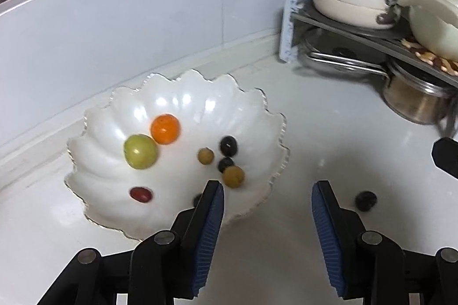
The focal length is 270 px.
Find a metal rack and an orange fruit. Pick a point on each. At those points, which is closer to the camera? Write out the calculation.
Metal rack: at (376, 39), depth ≈ 42.8 cm
Orange fruit: at (166, 128), depth ≈ 36.4 cm
Compare the depths: 36.4 < 42.8
Closer to the camera: orange fruit
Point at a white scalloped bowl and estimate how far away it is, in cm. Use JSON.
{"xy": [104, 128], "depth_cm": 33.9}
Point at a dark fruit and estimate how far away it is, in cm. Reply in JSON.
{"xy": [366, 200], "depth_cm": 31.2}
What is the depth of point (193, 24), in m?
0.443
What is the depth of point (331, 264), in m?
0.078
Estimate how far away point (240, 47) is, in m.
0.541
